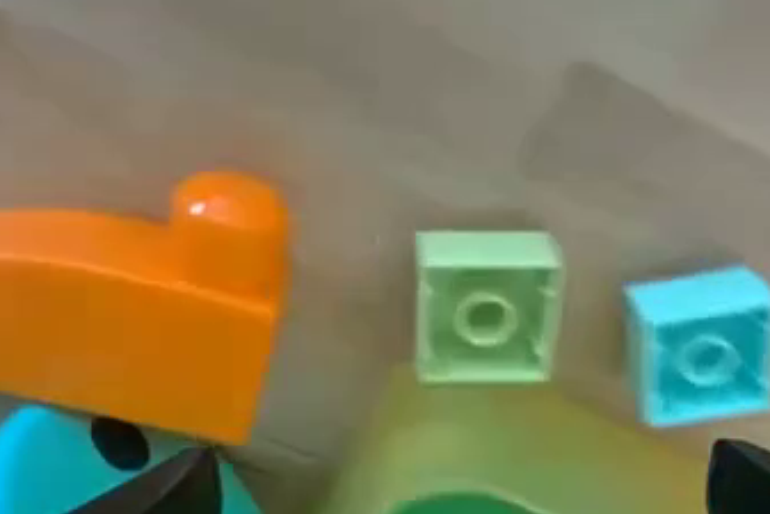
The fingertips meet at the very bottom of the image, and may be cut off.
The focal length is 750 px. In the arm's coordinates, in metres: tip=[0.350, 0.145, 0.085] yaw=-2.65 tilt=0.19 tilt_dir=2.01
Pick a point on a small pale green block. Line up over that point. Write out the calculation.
Small pale green block: at (490, 272)
Spot straight below the gripper: (463, 277)
Gap right in the image ≈ 0.006 m
Gap up in the image ≈ 0.001 m
Image right, in the arm's axes = (cos(yaw), sin(yaw)) = (cos(-2.65), sin(-2.65)) = (-0.882, -0.472)
Image up, in the arm's axes = (-sin(yaw), cos(yaw)) = (0.472, -0.882)
Move = gap right × image right + gap up × image up = 0.006 × (-0.882, -0.472) + 0.001 × (0.472, -0.882) = (-0.005, -0.004) m
Target = tip + move = (0.350, 0.145) + (-0.005, -0.004) = (0.345, 0.141) m
Length of the move = √((-0.005)² + (-0.004)²) = 0.006 m
Lined up to begin with (within 0.02 m)? 0.006 < 0.02, so yes
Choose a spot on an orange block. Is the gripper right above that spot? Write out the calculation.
Orange block: at (92, 314)
Spot straight below the gripper: (463, 277)
Gap right in the image ≈ -0.081 m
Gap up in the image ≈ -0.003 m
Image right, in the arm's axes = (cos(yaw), sin(yaw)) = (cos(-2.65), sin(-2.65)) = (-0.882, -0.472)
Image up, in the arm's axes = (-sin(yaw), cos(yaw)) = (0.472, -0.882)
Move = gap right × image right + gap up × image up = -0.081 × (-0.882, -0.472) + (-0.003) × (0.472, -0.882) = (0.070, 0.041) m
Target = tip + move = (0.350, 0.145) + (0.070, 0.041) = (0.420, 0.186) m
Length of the move = √(0.070² + 0.041²) = 0.081 m
Lined up (within 0.02 m)? 0.081 ≥ 0.02, so no
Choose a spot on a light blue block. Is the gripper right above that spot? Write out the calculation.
Light blue block: at (702, 316)
Spot straight below the gripper: (463, 277)
Gap right in the image ≈ 0.057 m
Gap up in the image ≈ -0.010 m
Image right, in the arm's axes = (cos(yaw), sin(yaw)) = (cos(-2.65), sin(-2.65)) = (-0.882, -0.472)
Image up, in the arm's axes = (-sin(yaw), cos(yaw)) = (0.472, -0.882)
Move = gap right × image right + gap up × image up = 0.057 × (-0.882, -0.472) + (-0.010) × (0.472, -0.882) = (-0.055, -0.018) m
Target = tip + move = (0.350, 0.145) + (-0.055, -0.018) = (0.295, 0.127) m
Length of the move = √((-0.055)² + (-0.018)²) = 0.058 m
Lined up (within 0.02 m)? 0.058 ≥ 0.02, so no
